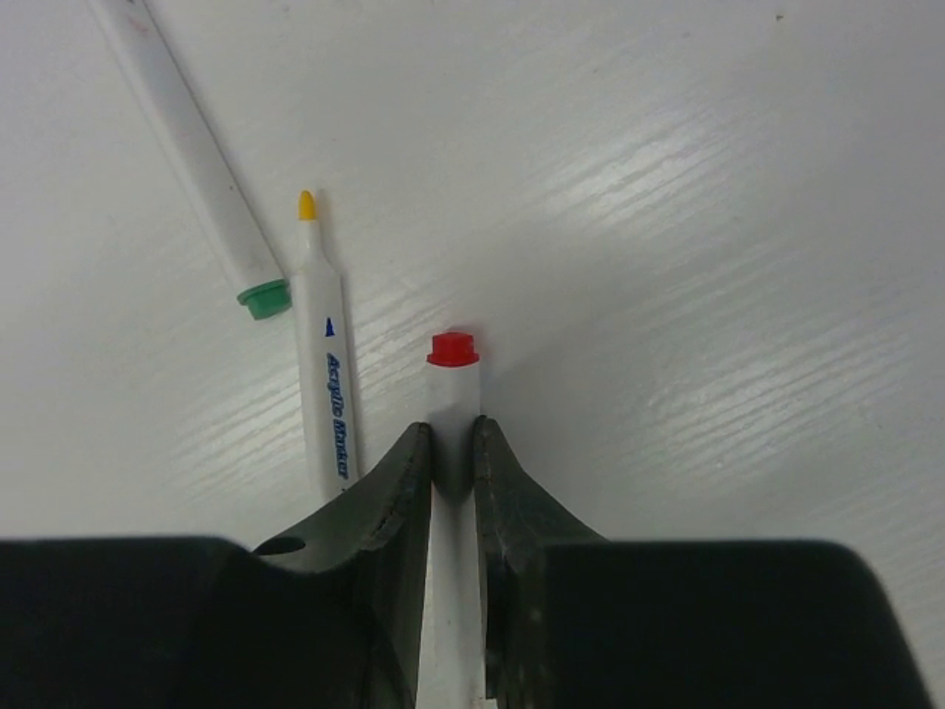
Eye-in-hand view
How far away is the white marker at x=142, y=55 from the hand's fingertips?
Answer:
The fingertips are 4.9 in from the white marker at x=142, y=55.
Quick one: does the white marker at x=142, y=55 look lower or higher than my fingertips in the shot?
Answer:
In the shot, the white marker at x=142, y=55 appears higher than the fingertips.
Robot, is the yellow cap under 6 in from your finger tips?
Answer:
Yes.
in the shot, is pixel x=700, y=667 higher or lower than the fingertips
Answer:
In the shot, pixel x=700, y=667 appears lower than the fingertips.
